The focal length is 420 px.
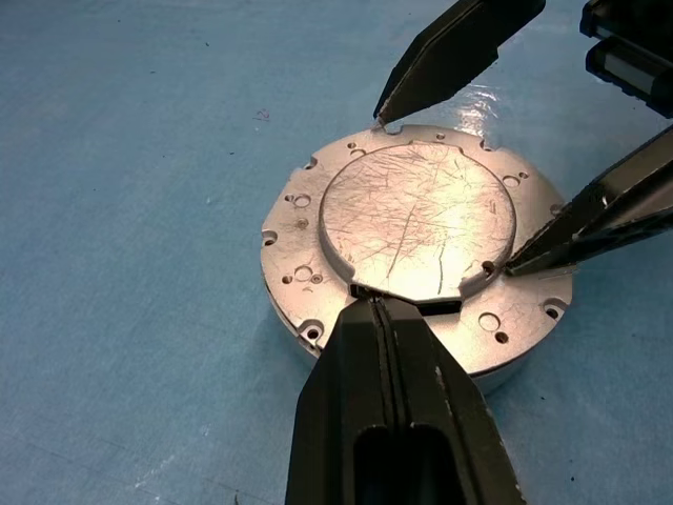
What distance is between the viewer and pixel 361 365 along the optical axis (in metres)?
0.067

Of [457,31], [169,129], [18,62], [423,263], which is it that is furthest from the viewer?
[18,62]

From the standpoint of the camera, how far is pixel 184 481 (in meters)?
0.122

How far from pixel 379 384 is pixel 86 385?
0.120 metres

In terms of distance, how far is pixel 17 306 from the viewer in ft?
0.516

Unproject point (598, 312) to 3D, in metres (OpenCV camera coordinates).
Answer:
(0.090, 0.020, 0.142)

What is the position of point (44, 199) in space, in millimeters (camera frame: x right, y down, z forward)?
(-133, -26, 188)

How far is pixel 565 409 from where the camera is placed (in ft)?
0.415

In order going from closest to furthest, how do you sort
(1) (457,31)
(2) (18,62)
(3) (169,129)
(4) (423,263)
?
(4) (423,263)
(1) (457,31)
(3) (169,129)
(2) (18,62)

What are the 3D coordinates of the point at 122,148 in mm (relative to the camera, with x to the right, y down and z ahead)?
(-105, -53, 202)

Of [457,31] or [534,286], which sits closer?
[534,286]

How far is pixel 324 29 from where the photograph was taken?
253 mm

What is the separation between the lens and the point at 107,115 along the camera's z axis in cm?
21.9

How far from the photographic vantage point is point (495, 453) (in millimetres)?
57

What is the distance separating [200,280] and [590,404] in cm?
14.0

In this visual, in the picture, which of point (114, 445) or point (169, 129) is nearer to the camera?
point (114, 445)

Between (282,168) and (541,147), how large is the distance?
11.9 centimetres

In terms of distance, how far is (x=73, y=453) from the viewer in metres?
0.128

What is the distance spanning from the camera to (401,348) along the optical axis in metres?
0.073

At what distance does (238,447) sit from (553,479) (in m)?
0.093

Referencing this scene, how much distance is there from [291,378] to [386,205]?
0.066m

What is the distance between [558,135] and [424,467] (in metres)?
0.183

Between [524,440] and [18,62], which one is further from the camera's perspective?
[18,62]
